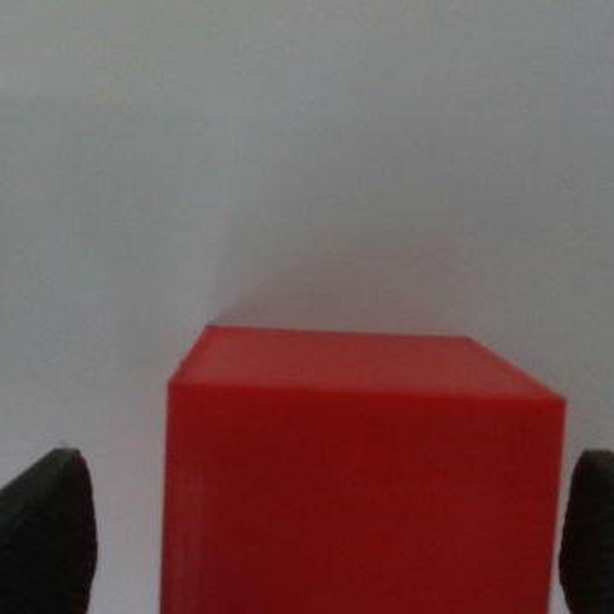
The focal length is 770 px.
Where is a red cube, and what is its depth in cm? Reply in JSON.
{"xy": [359, 469], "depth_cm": 9.2}
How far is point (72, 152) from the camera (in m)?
0.141
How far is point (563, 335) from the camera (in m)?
0.144
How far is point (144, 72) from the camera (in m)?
0.140
